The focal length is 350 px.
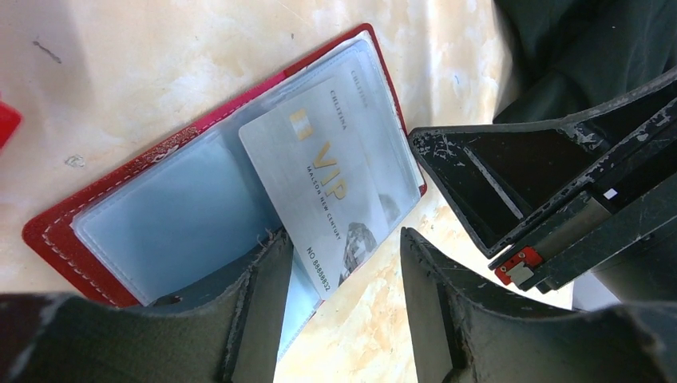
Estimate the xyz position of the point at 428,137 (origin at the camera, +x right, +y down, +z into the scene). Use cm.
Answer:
(4.5, -2.9, 18.6)

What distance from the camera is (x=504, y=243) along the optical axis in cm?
15.1

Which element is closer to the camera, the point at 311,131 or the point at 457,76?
the point at 311,131

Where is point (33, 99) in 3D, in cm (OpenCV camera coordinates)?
(-8.8, -2.6, 9.6)

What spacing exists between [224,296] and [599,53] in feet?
0.96

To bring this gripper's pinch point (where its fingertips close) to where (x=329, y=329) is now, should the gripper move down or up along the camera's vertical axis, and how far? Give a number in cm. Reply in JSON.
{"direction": "down", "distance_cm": 5.4}

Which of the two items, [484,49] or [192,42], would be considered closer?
[192,42]

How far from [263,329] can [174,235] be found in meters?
0.05

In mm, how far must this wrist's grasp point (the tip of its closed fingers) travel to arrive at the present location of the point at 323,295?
32

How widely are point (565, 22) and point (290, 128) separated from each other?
252 mm

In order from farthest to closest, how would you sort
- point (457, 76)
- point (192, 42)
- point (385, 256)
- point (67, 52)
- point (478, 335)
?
point (457, 76)
point (385, 256)
point (192, 42)
point (67, 52)
point (478, 335)

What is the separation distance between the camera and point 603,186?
12.8 centimetres

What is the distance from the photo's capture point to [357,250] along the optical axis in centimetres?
17.1

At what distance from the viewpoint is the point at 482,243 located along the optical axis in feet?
0.53

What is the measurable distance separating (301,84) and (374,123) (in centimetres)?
4.5

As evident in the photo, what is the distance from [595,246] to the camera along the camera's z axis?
122 mm

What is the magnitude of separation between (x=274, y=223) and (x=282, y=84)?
0.192ft

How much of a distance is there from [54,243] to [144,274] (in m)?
0.03

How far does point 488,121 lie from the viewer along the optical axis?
0.27 metres

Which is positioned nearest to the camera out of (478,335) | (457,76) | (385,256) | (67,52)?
(478,335)

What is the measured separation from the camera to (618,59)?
0.24m

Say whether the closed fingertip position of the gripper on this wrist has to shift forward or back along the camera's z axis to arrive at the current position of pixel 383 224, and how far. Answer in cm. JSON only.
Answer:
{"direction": "forward", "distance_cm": 3.5}

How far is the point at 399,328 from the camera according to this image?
225mm

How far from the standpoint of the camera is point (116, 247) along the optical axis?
10.9cm

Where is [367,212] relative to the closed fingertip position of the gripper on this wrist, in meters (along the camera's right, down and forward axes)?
(0.012, -0.009, 0.025)

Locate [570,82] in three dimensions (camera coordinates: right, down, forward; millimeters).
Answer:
(166, -80, 250)

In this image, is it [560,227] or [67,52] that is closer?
[67,52]
